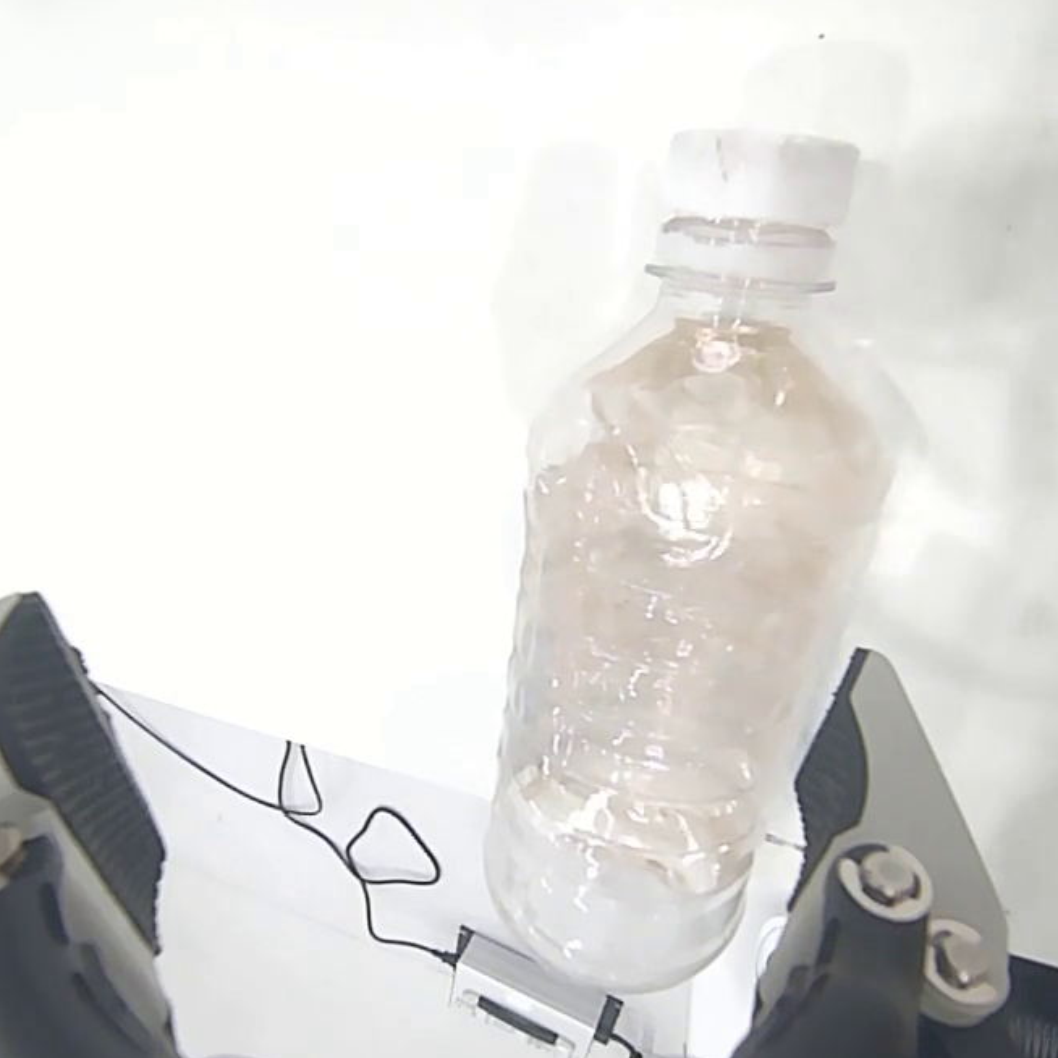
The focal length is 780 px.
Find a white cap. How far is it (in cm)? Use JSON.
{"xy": [722, 170], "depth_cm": 14.9}
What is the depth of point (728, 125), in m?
0.15
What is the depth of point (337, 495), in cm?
23.0
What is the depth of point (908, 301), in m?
0.15
